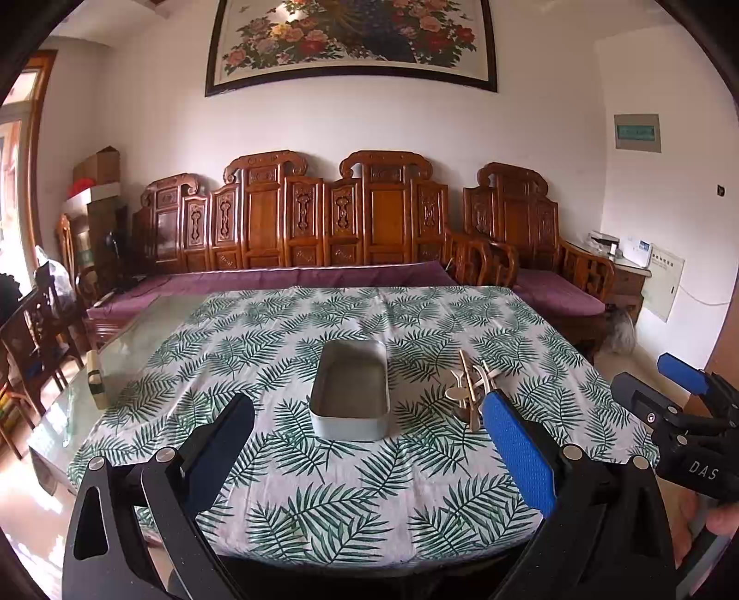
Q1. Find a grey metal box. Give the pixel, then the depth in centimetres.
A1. (350,391), 51 cm

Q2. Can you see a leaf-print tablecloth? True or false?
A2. true

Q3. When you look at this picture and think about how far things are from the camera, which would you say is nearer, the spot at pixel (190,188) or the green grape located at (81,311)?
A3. green grape not found

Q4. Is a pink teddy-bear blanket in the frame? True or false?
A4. false

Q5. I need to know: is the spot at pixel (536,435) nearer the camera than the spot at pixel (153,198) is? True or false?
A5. true

